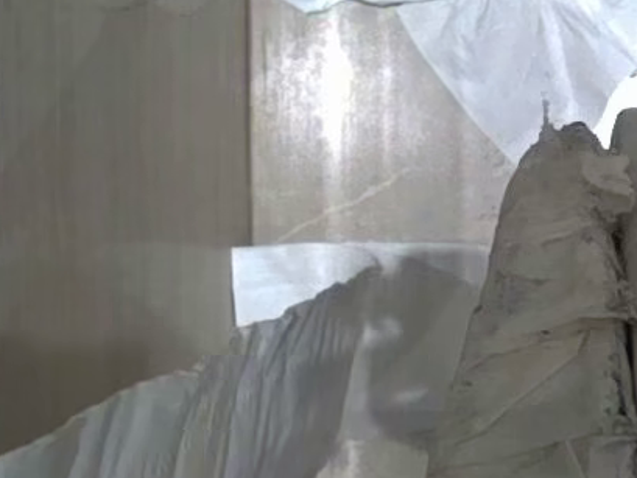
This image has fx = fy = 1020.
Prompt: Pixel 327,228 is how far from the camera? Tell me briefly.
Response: The camera is separated from pixel 327,228 by 60.1 centimeters.

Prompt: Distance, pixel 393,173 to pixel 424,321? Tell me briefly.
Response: Pixel 393,173 and pixel 424,321 sit about 8.7 centimeters from each other.

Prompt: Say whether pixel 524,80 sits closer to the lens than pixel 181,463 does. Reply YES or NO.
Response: NO.

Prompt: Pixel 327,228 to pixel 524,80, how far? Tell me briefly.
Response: The actual distance between pixel 327,228 and pixel 524,80 is close to 14.2 centimeters.

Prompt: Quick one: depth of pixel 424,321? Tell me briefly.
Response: The z-distance from the camera to pixel 424,321 is 58.8 centimeters.

